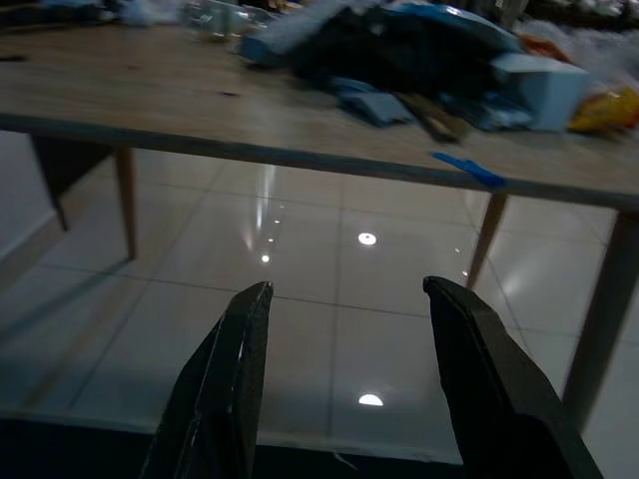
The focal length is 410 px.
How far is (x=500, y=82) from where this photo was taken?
1.653 feet

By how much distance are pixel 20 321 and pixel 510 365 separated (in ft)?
4.159

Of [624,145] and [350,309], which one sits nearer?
[624,145]

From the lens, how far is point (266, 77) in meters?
0.549

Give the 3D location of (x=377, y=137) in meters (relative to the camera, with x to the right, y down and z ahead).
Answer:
(0.058, -0.098, 0.414)

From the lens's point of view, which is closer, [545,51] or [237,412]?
[237,412]

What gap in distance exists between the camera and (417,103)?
0.499 meters

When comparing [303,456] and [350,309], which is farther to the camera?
[350,309]

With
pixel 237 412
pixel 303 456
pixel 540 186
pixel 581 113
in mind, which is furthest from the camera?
pixel 303 456

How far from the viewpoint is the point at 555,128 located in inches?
19.04

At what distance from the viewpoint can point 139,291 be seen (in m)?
1.172

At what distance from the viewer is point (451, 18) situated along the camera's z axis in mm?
496

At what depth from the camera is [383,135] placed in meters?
0.420

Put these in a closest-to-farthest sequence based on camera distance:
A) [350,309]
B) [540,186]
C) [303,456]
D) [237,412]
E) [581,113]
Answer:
[237,412] < [540,186] < [581,113] < [303,456] < [350,309]

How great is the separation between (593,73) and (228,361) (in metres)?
0.580

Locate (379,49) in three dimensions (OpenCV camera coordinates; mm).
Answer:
(74, -230, 508)

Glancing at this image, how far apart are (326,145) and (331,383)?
0.752 metres

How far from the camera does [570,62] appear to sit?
547 mm

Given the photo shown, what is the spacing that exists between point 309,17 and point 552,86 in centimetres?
31.4

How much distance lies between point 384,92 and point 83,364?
91.3cm

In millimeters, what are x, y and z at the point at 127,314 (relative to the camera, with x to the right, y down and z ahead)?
(-519, 216, 1098)

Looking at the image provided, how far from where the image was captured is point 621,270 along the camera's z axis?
1.738 ft

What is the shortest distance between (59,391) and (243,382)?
1.043 metres
